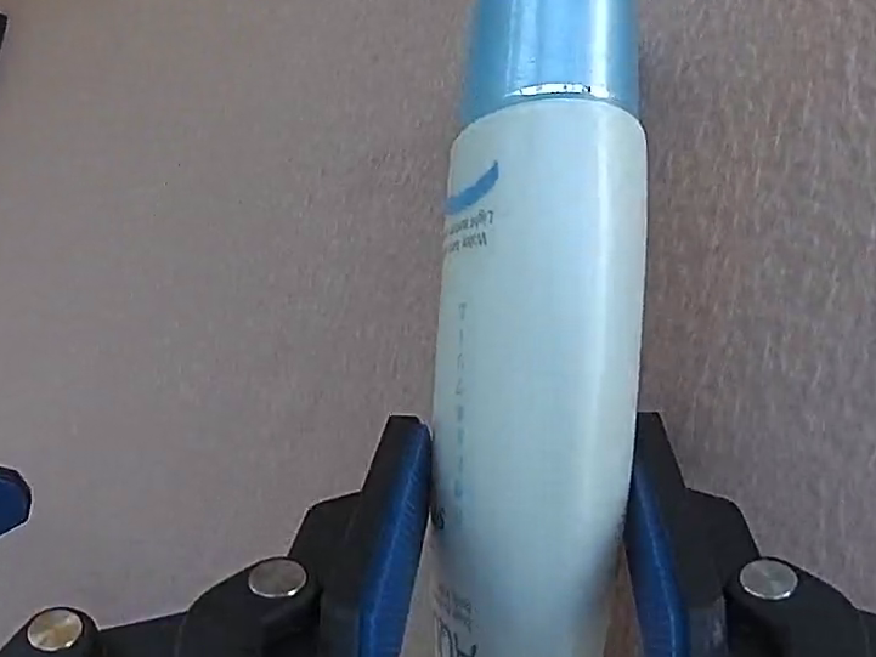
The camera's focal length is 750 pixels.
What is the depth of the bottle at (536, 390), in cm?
10.4
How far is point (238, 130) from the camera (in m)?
0.201
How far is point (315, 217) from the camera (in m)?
0.176
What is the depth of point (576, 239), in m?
0.101
